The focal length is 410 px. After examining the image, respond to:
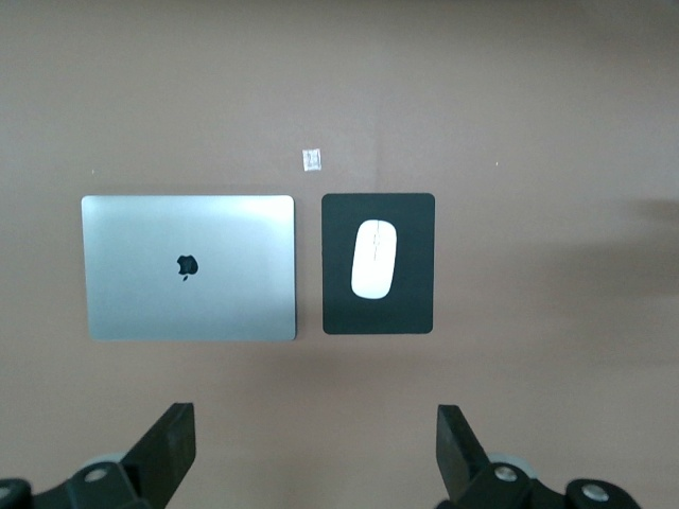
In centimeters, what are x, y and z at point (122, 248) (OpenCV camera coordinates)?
(-31.8, -1.5, 58.9)

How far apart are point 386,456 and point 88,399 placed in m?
0.466

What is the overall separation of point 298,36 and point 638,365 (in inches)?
27.53

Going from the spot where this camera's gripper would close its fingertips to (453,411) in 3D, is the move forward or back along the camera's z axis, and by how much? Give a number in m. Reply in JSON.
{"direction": "back", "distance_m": 0.027}

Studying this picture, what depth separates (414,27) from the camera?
0.569 m

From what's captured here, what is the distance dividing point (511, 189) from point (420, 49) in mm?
237

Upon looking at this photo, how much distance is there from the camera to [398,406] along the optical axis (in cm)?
62.7

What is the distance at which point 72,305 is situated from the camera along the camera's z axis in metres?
0.608

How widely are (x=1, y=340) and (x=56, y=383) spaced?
0.102m

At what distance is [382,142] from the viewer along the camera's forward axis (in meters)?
0.586

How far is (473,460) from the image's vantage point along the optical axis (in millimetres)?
113

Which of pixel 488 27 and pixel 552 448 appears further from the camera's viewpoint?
pixel 552 448

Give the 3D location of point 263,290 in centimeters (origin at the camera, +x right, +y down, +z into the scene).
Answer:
(-11.5, 4.5, 59.6)

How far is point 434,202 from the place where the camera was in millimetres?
594

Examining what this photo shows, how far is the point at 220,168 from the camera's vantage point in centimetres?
58.8

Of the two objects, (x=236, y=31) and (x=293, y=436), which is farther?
(x=293, y=436)

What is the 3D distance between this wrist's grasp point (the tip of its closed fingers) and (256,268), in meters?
0.446

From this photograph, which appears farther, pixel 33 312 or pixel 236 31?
pixel 33 312

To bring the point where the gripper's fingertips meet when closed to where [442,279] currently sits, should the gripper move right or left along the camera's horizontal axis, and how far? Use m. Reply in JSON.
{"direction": "right", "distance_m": 0.158}

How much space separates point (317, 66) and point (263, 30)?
8.9 centimetres

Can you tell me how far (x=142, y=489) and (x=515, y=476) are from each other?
101 mm

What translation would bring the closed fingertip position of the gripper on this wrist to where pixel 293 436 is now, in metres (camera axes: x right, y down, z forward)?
(-0.066, 0.211, 0.467)

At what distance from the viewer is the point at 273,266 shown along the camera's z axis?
59.2 centimetres

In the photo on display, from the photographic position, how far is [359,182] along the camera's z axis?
0.592 meters

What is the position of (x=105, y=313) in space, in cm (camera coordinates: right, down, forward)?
(-35.0, 8.0, 60.2)
